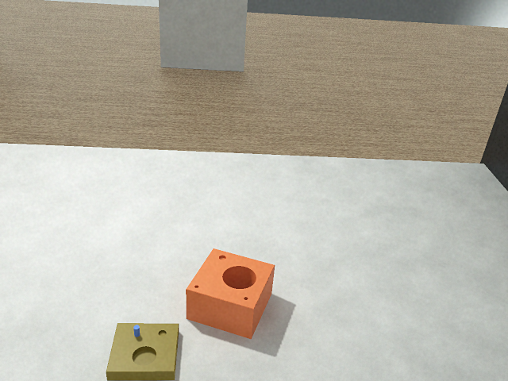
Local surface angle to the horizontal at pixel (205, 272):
0 deg
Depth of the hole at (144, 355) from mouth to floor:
0.6 cm
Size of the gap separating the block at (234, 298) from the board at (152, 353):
1.9 cm
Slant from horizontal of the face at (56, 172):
0 deg
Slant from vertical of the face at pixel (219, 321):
0 deg
